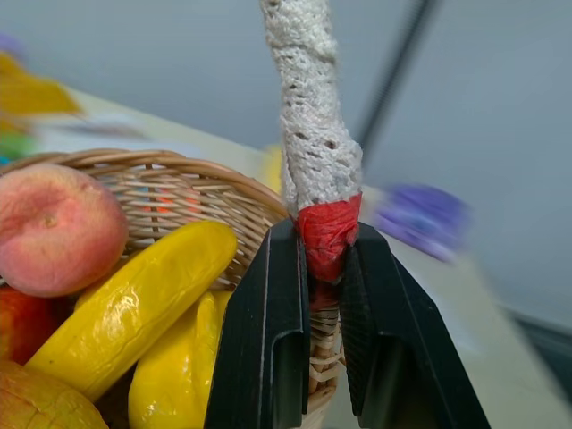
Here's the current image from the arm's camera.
### How far does the spot at pixel x=394, y=300 lie from the point of view of this shot in millimeters?
The camera is 65 mm from the spot at pixel x=394, y=300.

### What's the distance to the spot at pixel x=154, y=217 from the camera position in millimeters?
Somewhere near 215 mm.

### Give me the range from the camera to the spot at pixel x=152, y=191. Report lengths in millimeters.
Depth: 215 mm.

### Would you say the spot at pixel x=294, y=164 is behind the spot at pixel x=147, y=388, depth-wise, from the camera's view? Return a boolean.
false

### In this image, is the spot at pixel x=151, y=404 over 300 mm away from the camera? Return a boolean.
false

